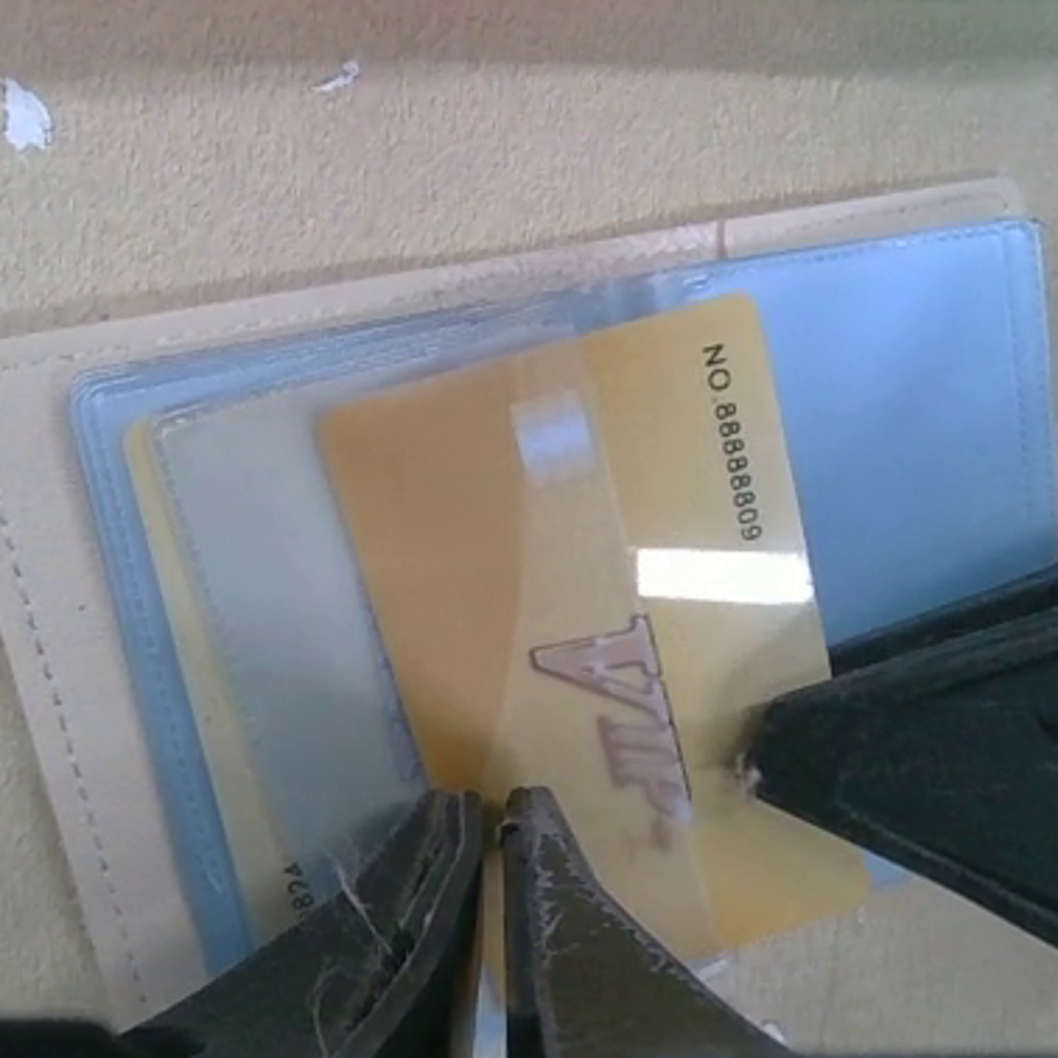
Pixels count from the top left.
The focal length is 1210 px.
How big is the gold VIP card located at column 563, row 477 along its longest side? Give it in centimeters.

My estimate is 8.1 centimeters.

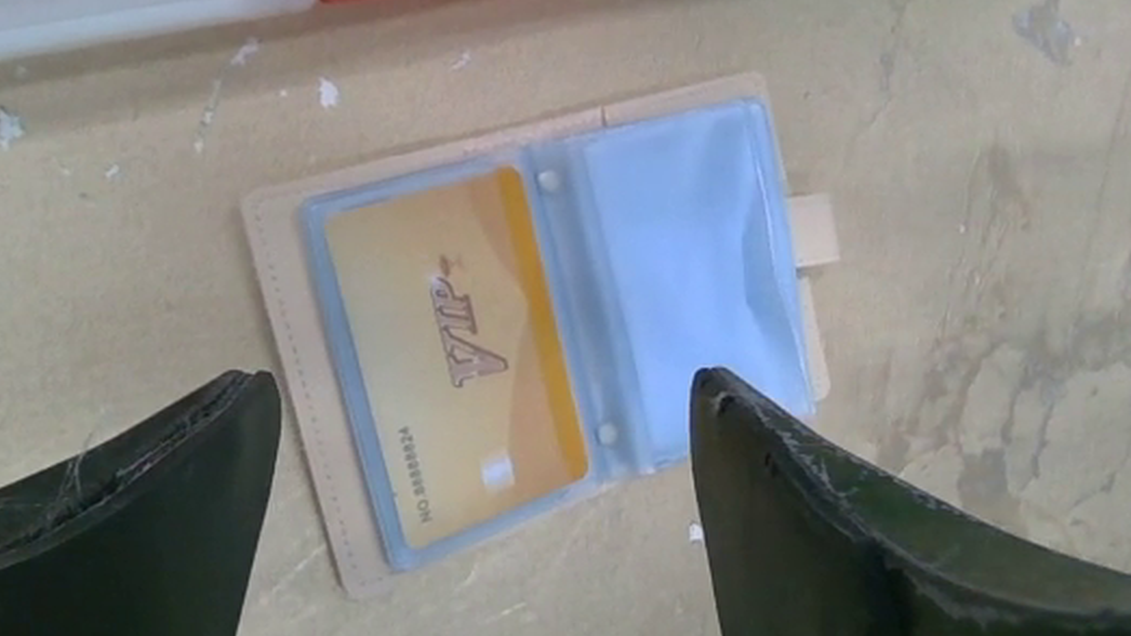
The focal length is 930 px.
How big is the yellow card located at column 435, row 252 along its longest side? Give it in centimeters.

My estimate is 8.7 centimeters.

